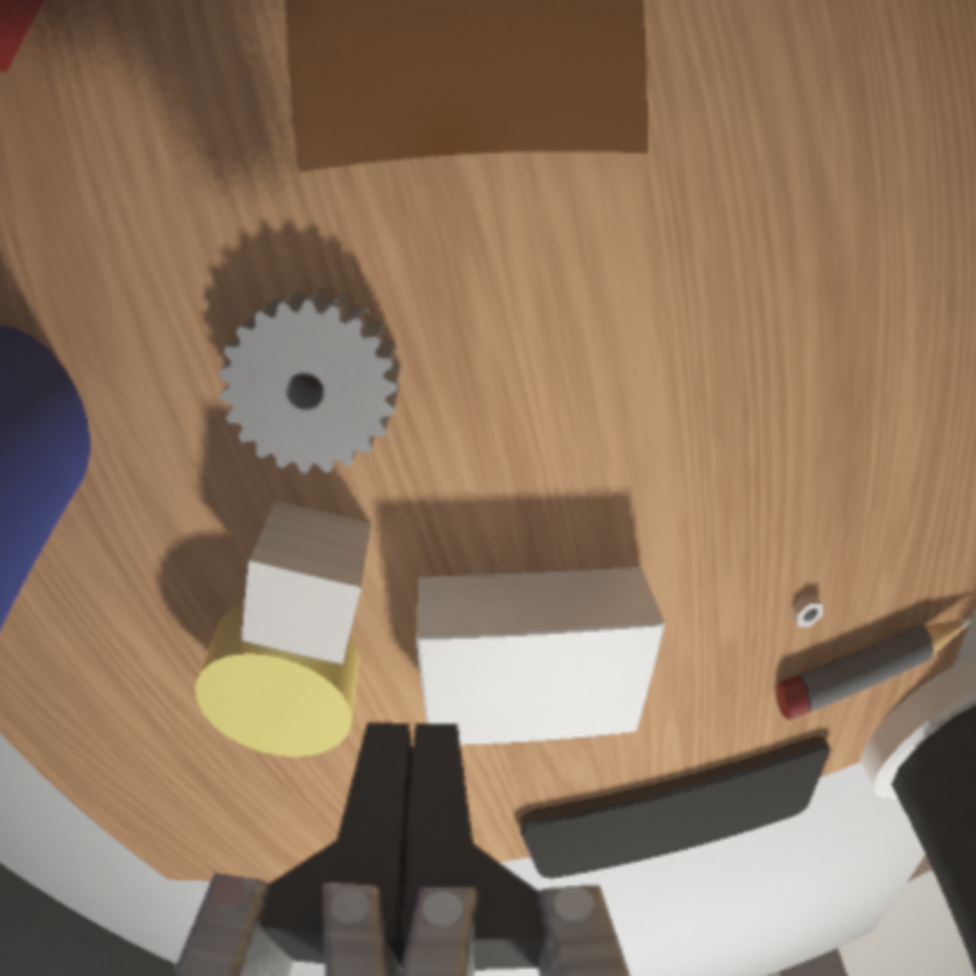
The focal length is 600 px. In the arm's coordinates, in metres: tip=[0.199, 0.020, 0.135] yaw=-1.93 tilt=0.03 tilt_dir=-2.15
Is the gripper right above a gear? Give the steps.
Gear: pixel (296, 403)
Going straight down, the gripper lands at: (424, 506)
Error right in the picture ≈ -0.026 m
Error up in the picture ≈ 0.035 m
Picture right, in the arm's axes = (cos(yaw), sin(yaw)) = (cos(-1.93), sin(-1.93)) = (-0.352, -0.936)
Picture up, in the arm's axes = (-sin(yaw), cos(yaw)) = (0.936, -0.352)
Move = error right * picture right + error up * picture up = -0.026 * (-0.352, -0.936) + 0.035 * (0.936, -0.352) = (0.042, 0.012) m
Goal = tip + move = (0.199, 0.020) + (0.042, 0.012) = (0.241, 0.032) m
Distance to move = sqrt(0.042^2 + 0.012^2) = 0.044 m
Lined up (within 0.02 m)? 0.044 >= 0.02, so no
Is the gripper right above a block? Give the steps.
Block: pixel (305, 582)
Going straight down, the gripper lands at: (424, 506)
Error right in the picture ≈ -0.027 m
Error up in the picture ≈ -0.003 m
Picture right, in the arm's axes = (cos(yaw), sin(yaw)) = (cos(-1.93), sin(-1.93)) = (-0.352, -0.936)
Picture up, in the arm's axes = (-sin(yaw), cos(yaw)) = (0.936, -0.352)
Move = error right * picture right + error up * picture up = -0.027 * (-0.352, -0.936) + (-0.003) * (0.936, -0.352) = (0.007, 0.026) m
Goal = tip + move = (0.199, 0.020) + (0.007, 0.026) = (0.206, 0.046) m
Distance to move = sqrt(0.007^2 + 0.026^2) = 0.027 m
Lined up (within 0.02 m)? 0.027 >= 0.02, so no
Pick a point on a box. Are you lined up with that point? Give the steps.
Box: pixel (537, 651)
Going straight down, the gripper lands at: (424, 506)
Error right in the picture ≈ 0.027 m
Error up in the picture ≈ -0.028 m
Picture right, in the arm's axes = (cos(yaw), sin(yaw)) = (cos(-1.93), sin(-1.93)) = (-0.352, -0.936)
Picture up, in the arm's axes = (-sin(yaw), cos(yaw)) = (0.936, -0.352)
Move = error right * picture right + error up * picture up = 0.027 * (-0.352, -0.936) + (-0.028) * (0.936, -0.352) = (-0.036, -0.015) m
Goal = tip + move = (0.199, 0.020) + (-0.036, -0.015) = (0.163, 0.005) m
Distance to move = sqrt((-0.036)^2 + (-0.015)^2) = 0.039 m
Lined up (within 0.02 m)? 0.039 >= 0.02, so no
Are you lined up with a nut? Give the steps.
Nut: pixel (807, 610)
Going straight down, the gripper lands at: (424, 506)
Error right in the picture ≈ 0.122 m
Error up in the picture ≈ -0.042 m
Picture right, in the arm's axes = (cos(yaw), sin(yaw)) = (cos(-1.93), sin(-1.93)) = (-0.352, -0.936)
Picture up, in the arm's axes = (-sin(yaw), cos(yaw)) = (0.936, -0.352)
Move = error right * picture right + error up * picture up = 0.122 * (-0.352, -0.936) + (-0.042) * (0.936, -0.352) = (-0.082, -0.099) m
Goal = tip + move = (0.199, 0.020) + (-0.082, -0.099) = (0.117, -0.079) m
Distance to move = sqrt((-0.082)^2 + (-0.099)^2) = 0.129 m
Lined up (within 0.02 m)? 0.129 >= 0.02, so no
